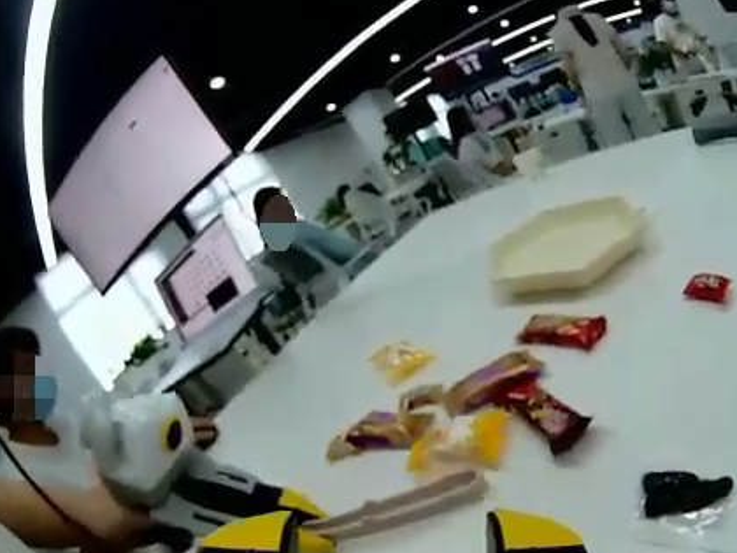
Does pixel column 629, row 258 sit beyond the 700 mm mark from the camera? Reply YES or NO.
NO
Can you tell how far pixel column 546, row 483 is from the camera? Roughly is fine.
~175 mm
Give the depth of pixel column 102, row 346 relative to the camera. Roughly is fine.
~3557 mm
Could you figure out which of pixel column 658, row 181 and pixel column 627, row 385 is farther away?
Pixel column 658, row 181
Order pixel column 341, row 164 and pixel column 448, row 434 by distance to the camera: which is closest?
Pixel column 448, row 434
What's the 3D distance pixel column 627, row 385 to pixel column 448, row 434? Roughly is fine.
~134 mm
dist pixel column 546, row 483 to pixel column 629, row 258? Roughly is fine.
~281 mm
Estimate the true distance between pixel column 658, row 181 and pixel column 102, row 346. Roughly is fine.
~4866 mm
